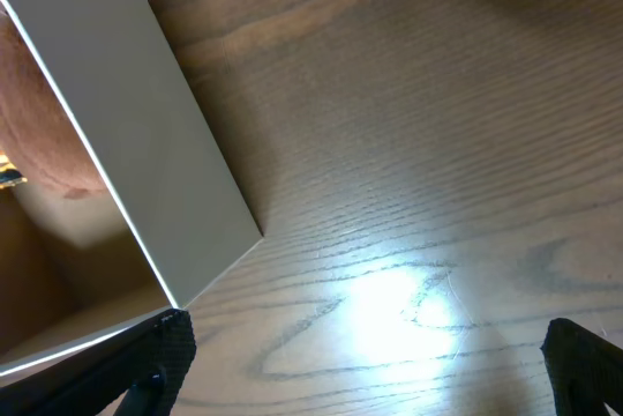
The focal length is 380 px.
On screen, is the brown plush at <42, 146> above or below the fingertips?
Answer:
above
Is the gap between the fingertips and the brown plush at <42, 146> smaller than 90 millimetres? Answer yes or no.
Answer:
no
